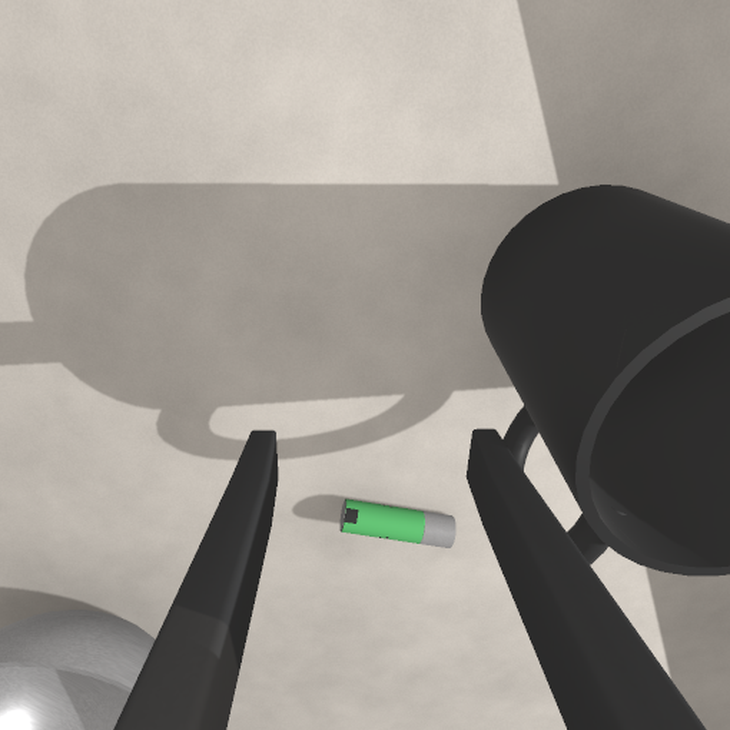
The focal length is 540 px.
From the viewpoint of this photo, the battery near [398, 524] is 9.3 inches away.
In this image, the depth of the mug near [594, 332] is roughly 4.8 inches.
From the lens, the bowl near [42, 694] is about 11.5 inches away.
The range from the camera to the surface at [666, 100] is 6.8 inches.
